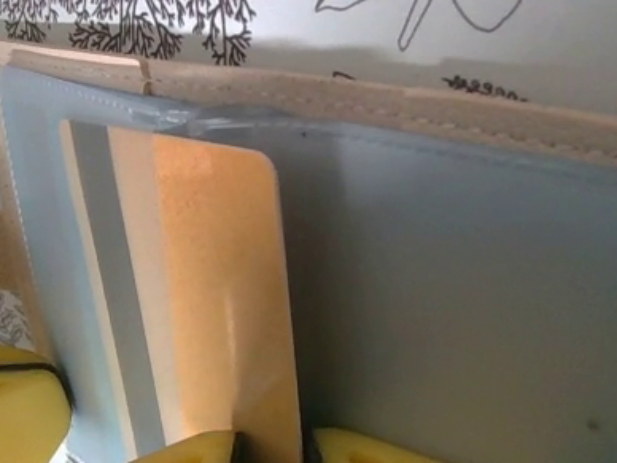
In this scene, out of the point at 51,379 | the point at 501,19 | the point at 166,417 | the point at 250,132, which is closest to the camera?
the point at 501,19

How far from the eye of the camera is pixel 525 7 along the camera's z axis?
0.06m

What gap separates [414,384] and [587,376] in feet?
0.07

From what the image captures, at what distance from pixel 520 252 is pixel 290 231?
0.103 feet

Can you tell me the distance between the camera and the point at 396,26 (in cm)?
7.1

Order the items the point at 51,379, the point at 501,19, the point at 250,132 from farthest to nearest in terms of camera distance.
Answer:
the point at 51,379 > the point at 250,132 > the point at 501,19

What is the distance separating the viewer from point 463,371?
7.4 centimetres

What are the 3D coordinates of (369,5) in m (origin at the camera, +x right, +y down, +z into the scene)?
(0.007, -0.026, 0.072)

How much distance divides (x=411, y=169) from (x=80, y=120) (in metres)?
0.06

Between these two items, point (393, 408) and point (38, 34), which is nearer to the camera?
point (393, 408)

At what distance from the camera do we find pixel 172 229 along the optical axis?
0.09 m

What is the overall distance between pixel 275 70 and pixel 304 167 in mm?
14

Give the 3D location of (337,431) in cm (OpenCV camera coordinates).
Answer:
(0.4, 2.8, 8.7)

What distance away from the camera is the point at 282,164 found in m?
0.08

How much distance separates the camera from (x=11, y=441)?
12.5 cm

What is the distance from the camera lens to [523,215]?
65 millimetres

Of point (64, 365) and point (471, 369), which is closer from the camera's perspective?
point (471, 369)

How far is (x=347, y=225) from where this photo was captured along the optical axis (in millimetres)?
79

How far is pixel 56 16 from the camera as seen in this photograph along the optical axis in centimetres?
11.2

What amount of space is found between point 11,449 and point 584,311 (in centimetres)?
11.4

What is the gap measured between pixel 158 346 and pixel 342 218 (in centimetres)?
4.7

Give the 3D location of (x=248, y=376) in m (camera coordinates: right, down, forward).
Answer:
(-0.009, 0.021, 0.090)
